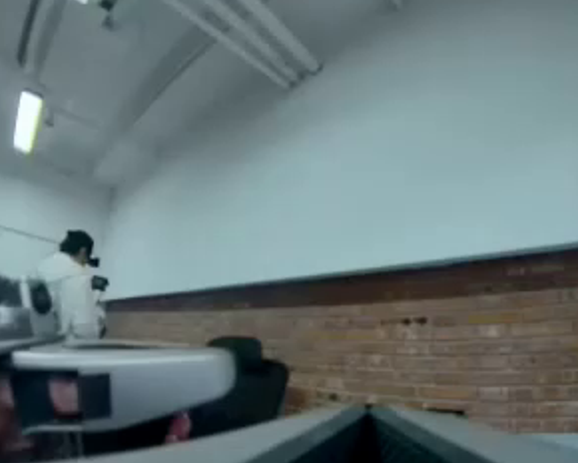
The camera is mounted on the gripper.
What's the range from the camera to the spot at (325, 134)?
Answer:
Maybe 1.58 m.
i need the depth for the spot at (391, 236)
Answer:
It's 1.13 m away.
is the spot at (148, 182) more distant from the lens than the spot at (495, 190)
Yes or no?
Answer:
yes
